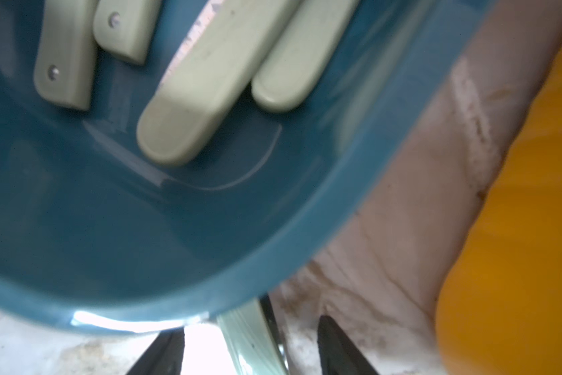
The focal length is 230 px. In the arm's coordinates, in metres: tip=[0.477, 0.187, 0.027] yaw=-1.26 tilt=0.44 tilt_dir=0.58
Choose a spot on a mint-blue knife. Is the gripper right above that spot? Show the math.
Mint-blue knife: at (248, 352)
Where the gripper would land: (254, 327)
Gap right in the picture ≈ -0.002 m
Gap up in the picture ≈ -0.011 m
Picture right, in the arm's axes = (cos(yaw), sin(yaw)) = (cos(-1.26), sin(-1.26)) = (0.306, -0.952)
Picture up, in the arm's axes = (-sin(yaw), cos(yaw)) = (0.952, 0.306)
Move = gap right × picture right + gap up × picture up = -0.002 × (0.306, -0.952) + (-0.011) × (0.952, 0.306) = (-0.011, -0.001) m
New position = tip + move = (0.477, 0.187) + (-0.011, -0.001) = (0.466, 0.186) m
Distance to move = √((-0.011)² + (-0.001)²) = 0.011 m
Lined up (within 0.02 m)? 0.011 < 0.02, so yes
